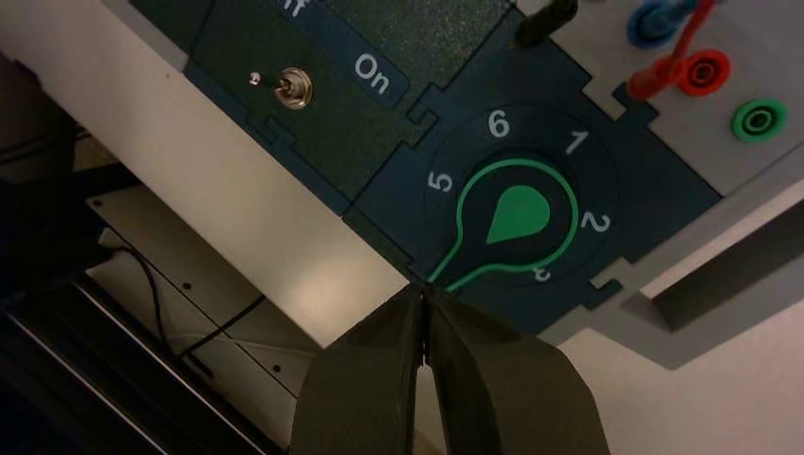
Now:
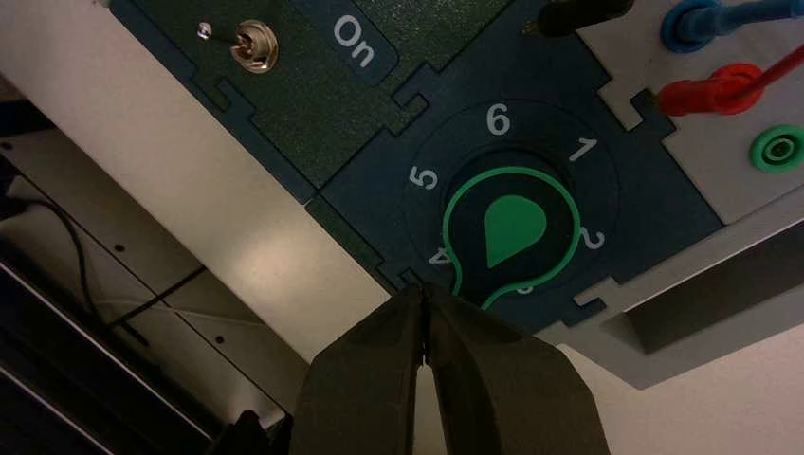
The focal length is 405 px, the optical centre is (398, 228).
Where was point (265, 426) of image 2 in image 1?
hidden
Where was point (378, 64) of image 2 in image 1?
[393, 90]
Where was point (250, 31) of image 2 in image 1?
[289, 76]
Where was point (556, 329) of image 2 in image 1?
[577, 313]
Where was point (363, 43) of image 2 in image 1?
[379, 74]
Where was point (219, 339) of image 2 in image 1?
[276, 368]
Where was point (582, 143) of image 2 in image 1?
[575, 136]
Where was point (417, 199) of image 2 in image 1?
[436, 201]
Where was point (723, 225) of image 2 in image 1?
[721, 196]
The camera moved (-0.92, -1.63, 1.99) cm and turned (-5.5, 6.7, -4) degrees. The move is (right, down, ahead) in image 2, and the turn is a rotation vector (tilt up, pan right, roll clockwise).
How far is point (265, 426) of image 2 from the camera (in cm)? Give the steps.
Same point in image 1: hidden, so can't triangulate
Estimated depth ≈ 45.7 cm
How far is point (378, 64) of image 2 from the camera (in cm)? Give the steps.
Same point in image 1: (393, 90)
Lens distortion: small
Without the rotation = (393, 90) rotated by (5.5, -6.7, 4) degrees = (356, 42)
Disparity in x = 356 − 378 = -22 px
Pixels from centre = 356 − 398 = -42 px
Depth = (focal length × move right − pixels from centre × move ahead) / disparity = (405 × (-0.92) − (-42) × 1.99) / (-22) = (-372.6 − (-83.58)) / (-22) = -289.02 / (-22) = 13.1 cm
